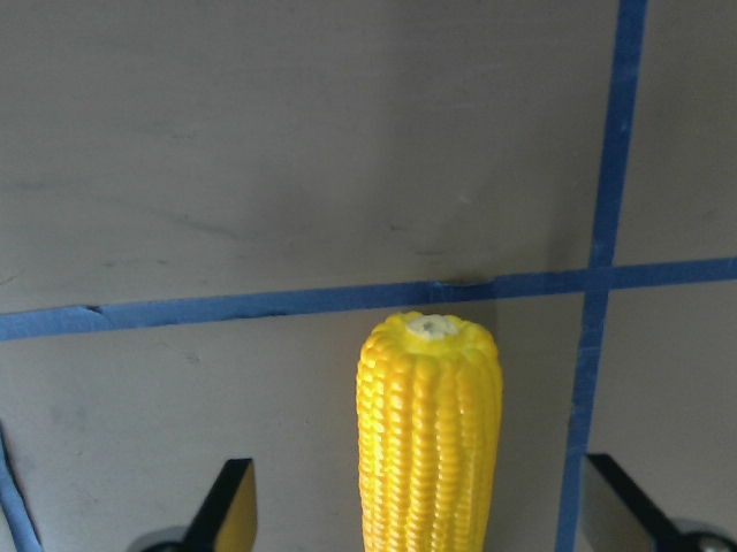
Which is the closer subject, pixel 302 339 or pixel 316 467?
pixel 302 339

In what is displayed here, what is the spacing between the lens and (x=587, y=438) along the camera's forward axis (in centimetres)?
23.7

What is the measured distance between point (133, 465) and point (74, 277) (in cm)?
8.4

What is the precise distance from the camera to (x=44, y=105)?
6.60 inches

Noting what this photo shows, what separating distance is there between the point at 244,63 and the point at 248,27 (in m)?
0.011

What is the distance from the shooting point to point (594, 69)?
179 millimetres

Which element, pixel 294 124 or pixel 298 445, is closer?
pixel 294 124

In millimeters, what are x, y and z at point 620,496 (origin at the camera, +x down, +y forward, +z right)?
(51, 121, 56)

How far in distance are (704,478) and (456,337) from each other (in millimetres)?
168

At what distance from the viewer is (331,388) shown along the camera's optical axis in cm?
21.5

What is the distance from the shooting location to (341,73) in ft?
0.565

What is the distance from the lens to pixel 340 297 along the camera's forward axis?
0.659ft

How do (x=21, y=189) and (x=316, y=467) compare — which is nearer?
(x=21, y=189)

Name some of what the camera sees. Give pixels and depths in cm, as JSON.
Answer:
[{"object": "corn", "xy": [428, 437], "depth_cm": 17.0}]

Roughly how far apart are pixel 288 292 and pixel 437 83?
9.0 cm

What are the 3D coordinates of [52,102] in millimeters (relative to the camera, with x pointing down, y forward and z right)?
(-54, 167, -101)

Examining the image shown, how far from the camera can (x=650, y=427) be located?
9.37 inches

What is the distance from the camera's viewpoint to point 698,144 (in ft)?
0.630
